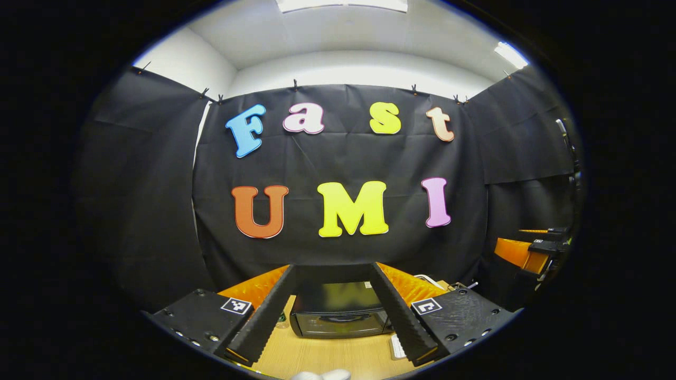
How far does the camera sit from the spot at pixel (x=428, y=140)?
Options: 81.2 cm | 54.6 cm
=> 81.2 cm
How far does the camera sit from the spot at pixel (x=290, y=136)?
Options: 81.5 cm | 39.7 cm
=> 81.5 cm
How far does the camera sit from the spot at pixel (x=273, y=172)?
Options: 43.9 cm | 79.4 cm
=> 79.4 cm
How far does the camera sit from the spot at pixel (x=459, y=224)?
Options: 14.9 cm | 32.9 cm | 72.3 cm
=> 72.3 cm
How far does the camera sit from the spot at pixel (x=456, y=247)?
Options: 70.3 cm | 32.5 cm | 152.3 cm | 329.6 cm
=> 70.3 cm
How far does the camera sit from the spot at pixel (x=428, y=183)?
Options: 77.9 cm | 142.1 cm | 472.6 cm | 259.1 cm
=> 77.9 cm
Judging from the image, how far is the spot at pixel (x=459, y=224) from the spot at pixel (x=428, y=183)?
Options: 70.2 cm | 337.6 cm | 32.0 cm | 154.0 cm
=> 32.0 cm
